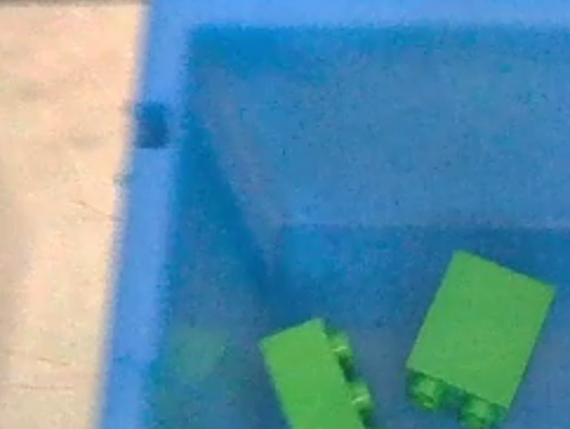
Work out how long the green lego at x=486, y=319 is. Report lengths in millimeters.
around 44mm

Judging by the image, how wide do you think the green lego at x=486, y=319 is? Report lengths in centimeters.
The green lego at x=486, y=319: about 3.1cm.

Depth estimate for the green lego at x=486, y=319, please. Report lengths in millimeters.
It's roughly 264mm from the lens.

